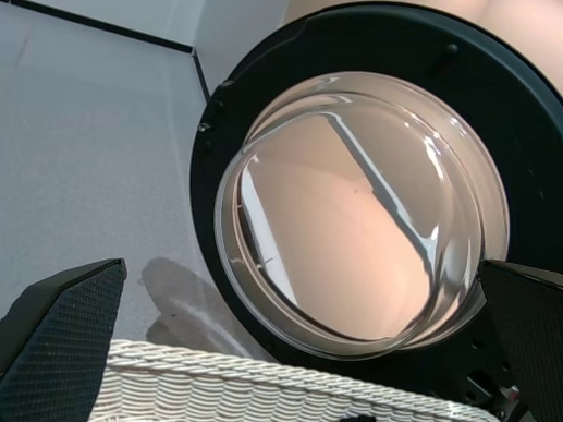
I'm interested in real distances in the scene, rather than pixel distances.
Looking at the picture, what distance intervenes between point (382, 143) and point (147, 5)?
1418mm

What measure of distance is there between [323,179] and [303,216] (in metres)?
0.043

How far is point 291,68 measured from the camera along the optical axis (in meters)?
0.401

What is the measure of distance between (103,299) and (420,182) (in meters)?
0.300

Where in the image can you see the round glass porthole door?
[363, 212]

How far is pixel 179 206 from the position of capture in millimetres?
945

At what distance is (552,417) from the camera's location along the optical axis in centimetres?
8.3

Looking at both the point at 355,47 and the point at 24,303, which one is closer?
the point at 24,303

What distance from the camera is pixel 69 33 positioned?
137.1 cm

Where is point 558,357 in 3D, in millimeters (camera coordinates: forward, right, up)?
(84, 54, -28)

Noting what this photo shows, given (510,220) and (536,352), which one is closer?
(536,352)

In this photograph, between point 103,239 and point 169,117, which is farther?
point 169,117

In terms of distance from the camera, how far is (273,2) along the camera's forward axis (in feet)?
3.214

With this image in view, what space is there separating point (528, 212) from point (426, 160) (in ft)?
0.283

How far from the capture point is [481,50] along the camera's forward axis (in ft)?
1.038

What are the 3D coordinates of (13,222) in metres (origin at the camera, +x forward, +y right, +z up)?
(0.724, -0.480, -0.021)

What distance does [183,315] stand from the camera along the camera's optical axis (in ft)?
2.383

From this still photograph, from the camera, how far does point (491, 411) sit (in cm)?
40.3
